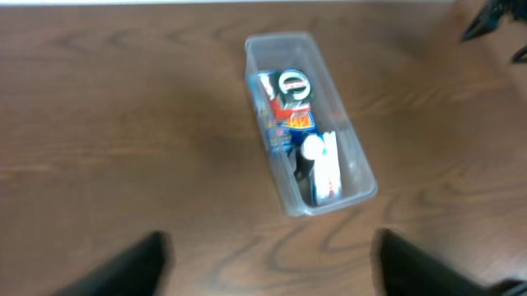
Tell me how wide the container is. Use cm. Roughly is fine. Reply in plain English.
Maybe 15 cm.
